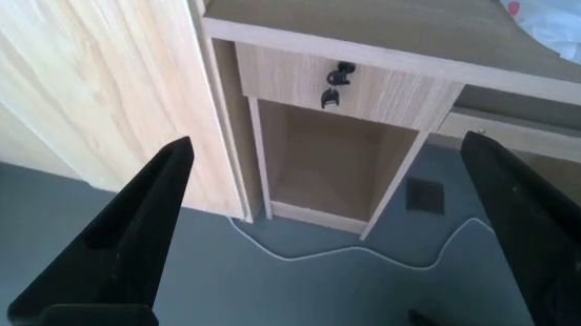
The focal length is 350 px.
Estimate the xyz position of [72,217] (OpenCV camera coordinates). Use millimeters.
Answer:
(-655, 164, 1037)

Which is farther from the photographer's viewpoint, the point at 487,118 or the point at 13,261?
the point at 13,261

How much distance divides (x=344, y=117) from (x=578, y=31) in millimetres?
690

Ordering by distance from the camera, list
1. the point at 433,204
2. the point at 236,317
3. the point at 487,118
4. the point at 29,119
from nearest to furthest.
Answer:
the point at 487,118 < the point at 29,119 < the point at 236,317 < the point at 433,204

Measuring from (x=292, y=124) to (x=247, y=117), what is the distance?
14.88 inches

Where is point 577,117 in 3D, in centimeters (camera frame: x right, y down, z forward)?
(38.2, -6.1, 44.5)

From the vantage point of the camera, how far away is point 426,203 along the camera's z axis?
1054 millimetres

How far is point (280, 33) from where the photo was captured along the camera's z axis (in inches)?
15.30

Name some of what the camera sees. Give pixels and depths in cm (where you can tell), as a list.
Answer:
- white floor cable (338, 250)
- open cubby (324, 165): 95.0 cm
- lock (332, 81): 42.4 cm

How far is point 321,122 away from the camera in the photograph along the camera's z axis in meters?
1.022

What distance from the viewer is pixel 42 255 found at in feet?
3.208

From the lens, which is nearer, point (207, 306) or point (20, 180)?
point (207, 306)

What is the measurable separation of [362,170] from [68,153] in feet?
2.391

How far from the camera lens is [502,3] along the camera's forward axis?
41.6cm

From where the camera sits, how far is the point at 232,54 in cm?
49.4

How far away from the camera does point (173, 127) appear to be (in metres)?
0.603

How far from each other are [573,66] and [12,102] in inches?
35.02

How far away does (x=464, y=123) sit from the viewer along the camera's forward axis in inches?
18.41
